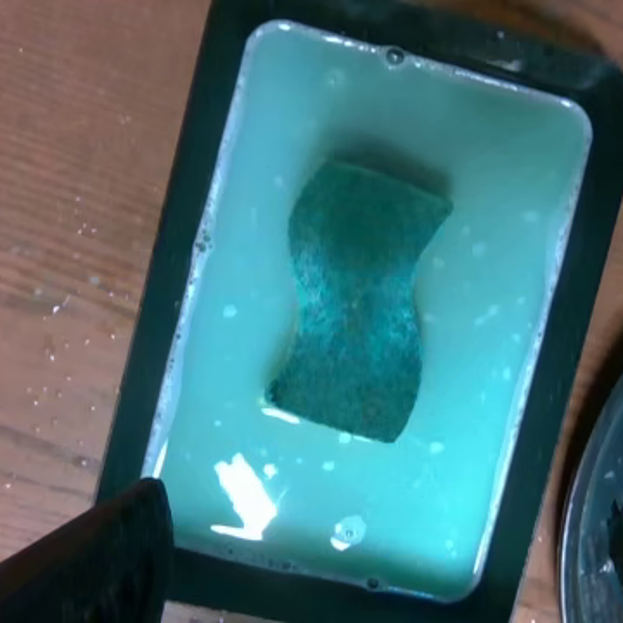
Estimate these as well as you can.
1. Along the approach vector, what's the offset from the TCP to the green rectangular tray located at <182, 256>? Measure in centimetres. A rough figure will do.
18 cm
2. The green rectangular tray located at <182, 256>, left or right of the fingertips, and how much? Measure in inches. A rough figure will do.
left 4 in
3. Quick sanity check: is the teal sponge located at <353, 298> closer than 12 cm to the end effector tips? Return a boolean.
false
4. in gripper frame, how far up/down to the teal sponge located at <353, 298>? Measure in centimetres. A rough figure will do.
down 3 cm
